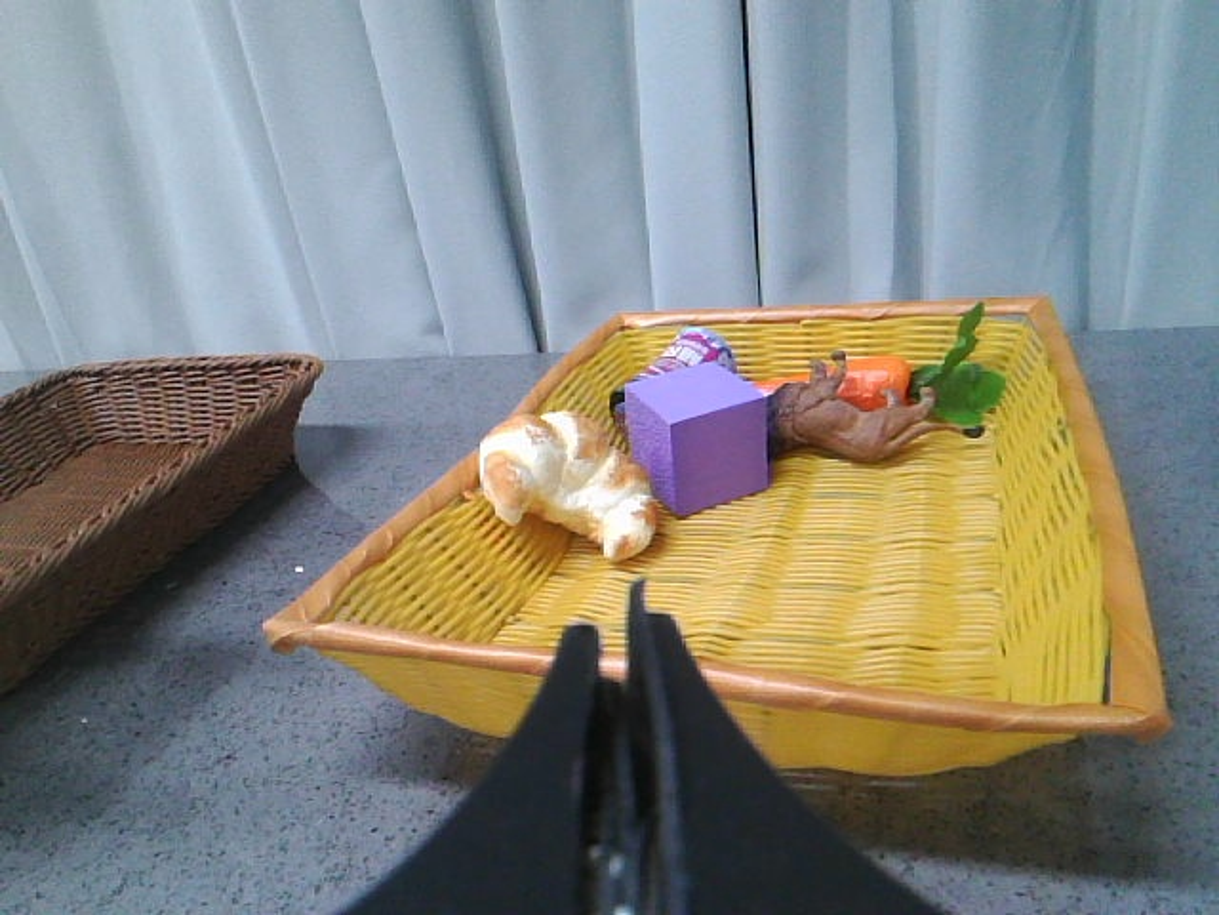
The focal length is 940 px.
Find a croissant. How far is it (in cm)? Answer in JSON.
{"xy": [553, 466], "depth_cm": 46.4}
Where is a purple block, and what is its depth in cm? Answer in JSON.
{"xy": [696, 420], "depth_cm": 48.8}
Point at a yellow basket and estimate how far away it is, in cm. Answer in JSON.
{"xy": [928, 610], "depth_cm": 40.5}
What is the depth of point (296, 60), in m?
0.747
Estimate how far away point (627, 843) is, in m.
0.103
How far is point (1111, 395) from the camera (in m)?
0.597
